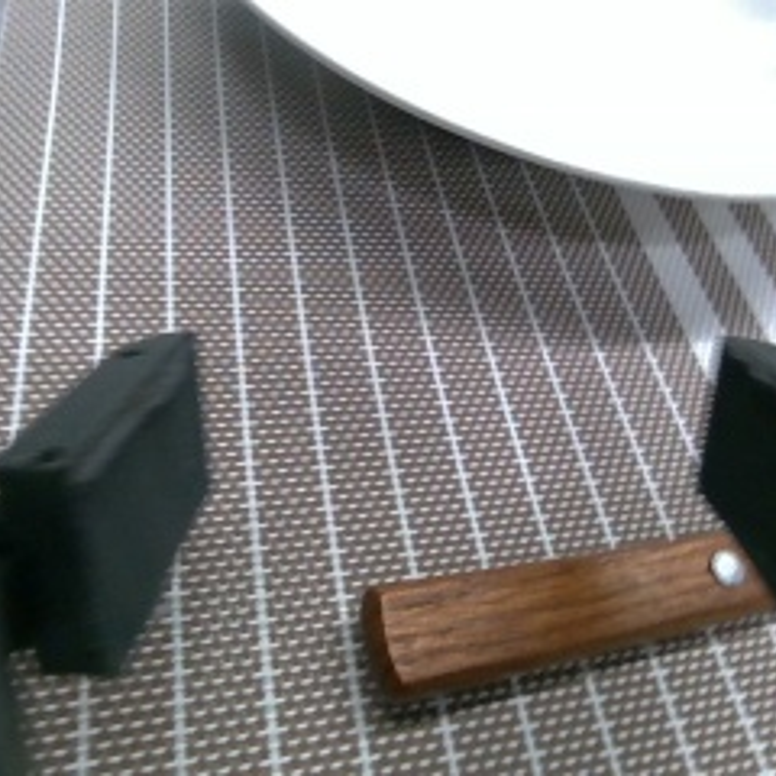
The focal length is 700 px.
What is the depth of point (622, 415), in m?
0.146
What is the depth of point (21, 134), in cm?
15.4
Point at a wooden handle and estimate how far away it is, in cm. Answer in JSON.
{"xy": [551, 612], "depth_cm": 10.6}
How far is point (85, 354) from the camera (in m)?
0.128
